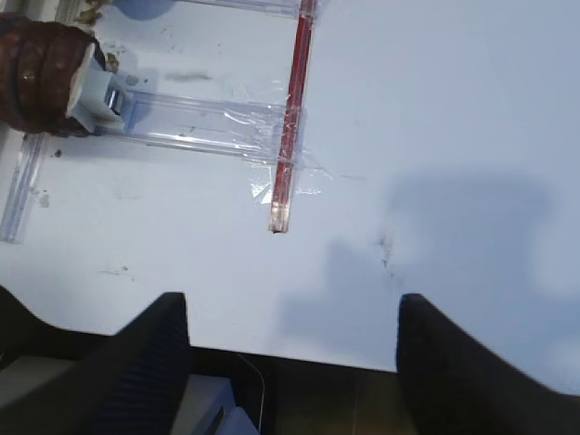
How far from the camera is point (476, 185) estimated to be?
0.994ft

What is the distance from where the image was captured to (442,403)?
0.090 meters

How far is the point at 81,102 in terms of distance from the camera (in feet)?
0.851

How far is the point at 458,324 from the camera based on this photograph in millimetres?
287

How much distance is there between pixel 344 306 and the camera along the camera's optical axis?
287 mm

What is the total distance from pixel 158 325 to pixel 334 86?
0.250 metres

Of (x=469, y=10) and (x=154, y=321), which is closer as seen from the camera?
(x=154, y=321)

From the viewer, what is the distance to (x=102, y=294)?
28.5cm

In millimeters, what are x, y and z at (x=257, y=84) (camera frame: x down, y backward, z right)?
(-92, -311, -22)

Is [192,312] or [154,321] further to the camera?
[192,312]

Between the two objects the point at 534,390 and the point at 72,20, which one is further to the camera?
the point at 72,20

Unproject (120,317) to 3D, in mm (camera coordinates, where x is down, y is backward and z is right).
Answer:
(61, -283, -104)

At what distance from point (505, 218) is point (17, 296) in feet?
1.027

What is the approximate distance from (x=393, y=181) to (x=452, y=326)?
0.696 feet

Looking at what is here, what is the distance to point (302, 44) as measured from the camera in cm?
31.7

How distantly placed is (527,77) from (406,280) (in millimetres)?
169

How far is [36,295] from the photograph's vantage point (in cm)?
28.4

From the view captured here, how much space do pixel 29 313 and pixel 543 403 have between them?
29.1cm

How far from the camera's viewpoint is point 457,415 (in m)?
0.082

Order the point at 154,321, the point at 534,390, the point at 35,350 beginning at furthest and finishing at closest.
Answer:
the point at 35,350 → the point at 154,321 → the point at 534,390

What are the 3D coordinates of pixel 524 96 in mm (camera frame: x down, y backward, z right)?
(-84, -314, 163)

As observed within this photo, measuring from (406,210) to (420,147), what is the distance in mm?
45

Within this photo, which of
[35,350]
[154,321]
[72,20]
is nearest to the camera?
[154,321]
